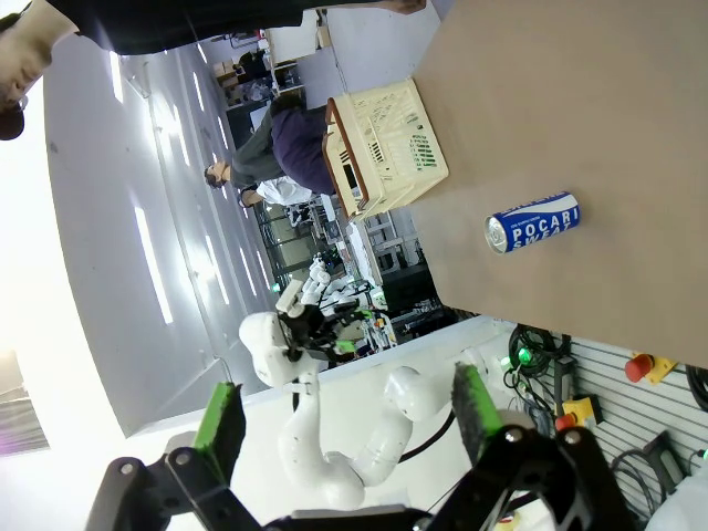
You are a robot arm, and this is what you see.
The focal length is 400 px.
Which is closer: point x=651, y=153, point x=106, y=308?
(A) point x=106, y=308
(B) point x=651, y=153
B
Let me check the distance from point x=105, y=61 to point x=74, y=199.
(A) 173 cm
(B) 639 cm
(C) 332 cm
A
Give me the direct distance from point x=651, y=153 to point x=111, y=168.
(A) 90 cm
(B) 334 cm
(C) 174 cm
B
